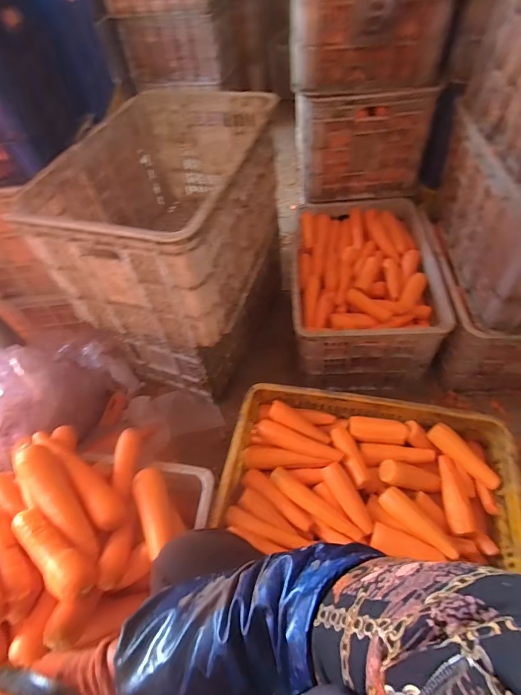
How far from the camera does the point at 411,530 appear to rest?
647 millimetres

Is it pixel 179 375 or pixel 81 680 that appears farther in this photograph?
pixel 179 375

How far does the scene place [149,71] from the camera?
203.2cm

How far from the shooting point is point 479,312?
2.930 ft

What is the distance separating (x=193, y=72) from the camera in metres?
2.019

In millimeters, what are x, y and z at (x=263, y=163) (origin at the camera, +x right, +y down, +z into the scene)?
(6, -412, 829)

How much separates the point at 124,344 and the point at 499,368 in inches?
39.46

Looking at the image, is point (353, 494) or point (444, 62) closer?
point (353, 494)

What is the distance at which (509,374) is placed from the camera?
3.269ft

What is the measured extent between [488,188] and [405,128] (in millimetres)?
364

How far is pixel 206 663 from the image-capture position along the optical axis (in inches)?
13.03

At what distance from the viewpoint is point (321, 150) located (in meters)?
1.084

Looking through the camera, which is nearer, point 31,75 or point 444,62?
point 31,75

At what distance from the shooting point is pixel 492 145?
770mm

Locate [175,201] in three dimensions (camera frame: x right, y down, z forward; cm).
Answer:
(-25.5, -43.6, 111.1)

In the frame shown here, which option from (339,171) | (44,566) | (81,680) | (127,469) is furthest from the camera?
(339,171)

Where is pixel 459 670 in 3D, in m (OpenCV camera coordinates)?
(0.080, 0.131, 0.150)

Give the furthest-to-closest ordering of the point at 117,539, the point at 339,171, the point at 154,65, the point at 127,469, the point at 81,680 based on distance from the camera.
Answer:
1. the point at 154,65
2. the point at 339,171
3. the point at 127,469
4. the point at 117,539
5. the point at 81,680

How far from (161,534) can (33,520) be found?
201 mm

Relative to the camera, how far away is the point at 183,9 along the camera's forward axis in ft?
5.946

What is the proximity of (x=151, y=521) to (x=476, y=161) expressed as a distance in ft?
3.276

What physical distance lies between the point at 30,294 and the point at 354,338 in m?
0.868

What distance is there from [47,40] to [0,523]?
0.965m
